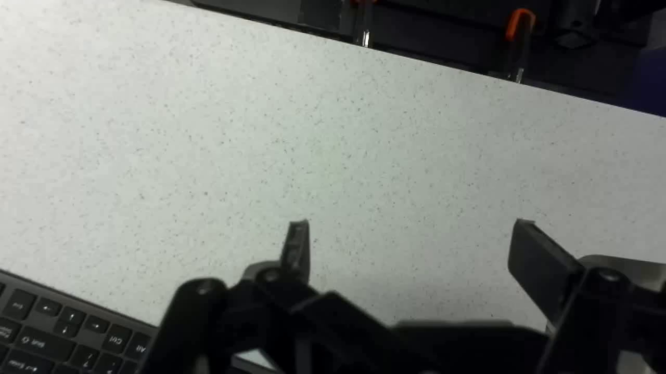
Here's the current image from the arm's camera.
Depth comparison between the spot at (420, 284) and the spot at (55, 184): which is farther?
The spot at (420, 284).

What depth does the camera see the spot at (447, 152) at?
354 millimetres.

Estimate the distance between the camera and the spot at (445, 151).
354 millimetres.

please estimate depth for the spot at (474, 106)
355 millimetres.

